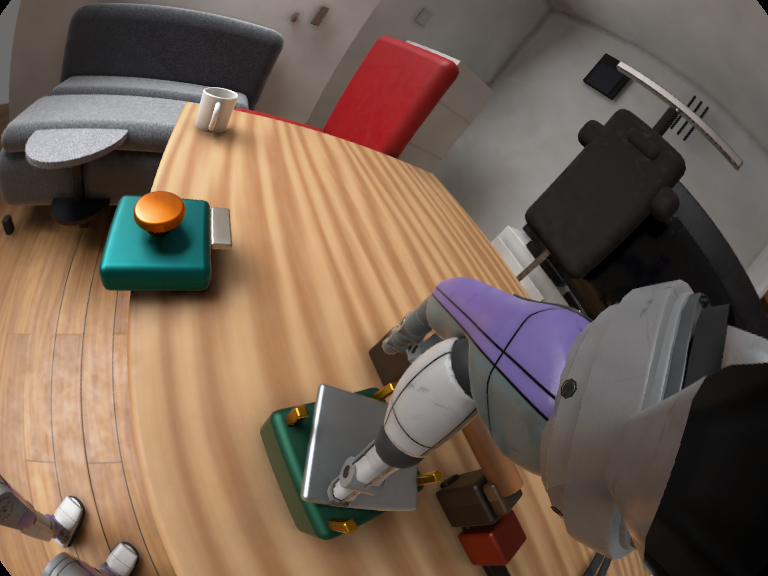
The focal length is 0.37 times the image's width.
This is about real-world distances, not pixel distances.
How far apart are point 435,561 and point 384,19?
2.453 metres

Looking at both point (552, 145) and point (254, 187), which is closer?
point (254, 187)

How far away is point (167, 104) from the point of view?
2.559ft

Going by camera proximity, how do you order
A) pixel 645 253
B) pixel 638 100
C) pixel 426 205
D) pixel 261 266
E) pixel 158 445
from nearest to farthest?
pixel 158 445 < pixel 261 266 < pixel 426 205 < pixel 645 253 < pixel 638 100

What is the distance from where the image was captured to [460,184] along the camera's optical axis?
244.6 cm

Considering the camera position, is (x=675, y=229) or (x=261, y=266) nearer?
(x=261, y=266)

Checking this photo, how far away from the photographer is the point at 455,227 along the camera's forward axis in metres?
0.766

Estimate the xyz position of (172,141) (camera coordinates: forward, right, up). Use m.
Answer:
(0.357, -0.374, 0.259)

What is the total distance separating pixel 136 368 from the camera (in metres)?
0.168

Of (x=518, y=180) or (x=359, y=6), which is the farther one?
(x=518, y=180)

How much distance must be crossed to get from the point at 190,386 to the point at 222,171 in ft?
1.140

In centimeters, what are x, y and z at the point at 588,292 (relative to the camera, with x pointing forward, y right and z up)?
(106.6, 93.5, -2.1)

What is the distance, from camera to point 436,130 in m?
1.449

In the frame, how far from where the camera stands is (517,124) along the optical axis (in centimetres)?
195.5

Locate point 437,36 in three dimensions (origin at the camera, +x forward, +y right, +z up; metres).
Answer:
(1.577, 0.418, 1.965)

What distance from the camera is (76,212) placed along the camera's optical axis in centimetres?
59.3

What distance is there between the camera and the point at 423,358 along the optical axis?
0.094 meters

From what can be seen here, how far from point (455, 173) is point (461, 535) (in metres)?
2.705

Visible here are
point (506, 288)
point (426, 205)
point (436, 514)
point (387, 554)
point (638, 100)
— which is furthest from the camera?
point (638, 100)

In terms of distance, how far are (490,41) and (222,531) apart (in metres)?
3.003

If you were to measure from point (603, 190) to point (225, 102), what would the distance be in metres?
1.194

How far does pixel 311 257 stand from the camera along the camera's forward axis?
37.5cm

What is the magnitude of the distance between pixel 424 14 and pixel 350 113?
1.361 metres
